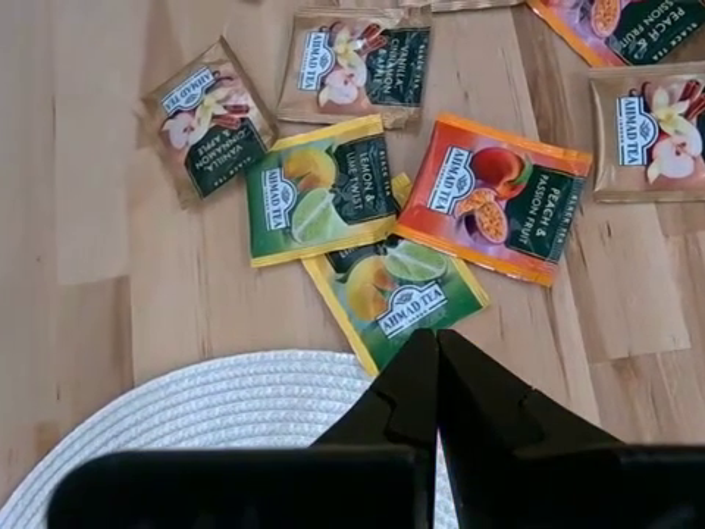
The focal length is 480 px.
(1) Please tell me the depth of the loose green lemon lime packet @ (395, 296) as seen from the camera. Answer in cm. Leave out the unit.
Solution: 22.0
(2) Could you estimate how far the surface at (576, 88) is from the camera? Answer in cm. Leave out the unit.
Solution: 22.0
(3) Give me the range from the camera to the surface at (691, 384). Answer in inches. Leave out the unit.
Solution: 7.4
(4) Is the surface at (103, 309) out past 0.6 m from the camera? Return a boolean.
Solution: False
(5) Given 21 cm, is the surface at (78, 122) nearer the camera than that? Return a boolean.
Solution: False
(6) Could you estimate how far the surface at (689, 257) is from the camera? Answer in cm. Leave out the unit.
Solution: 19.6
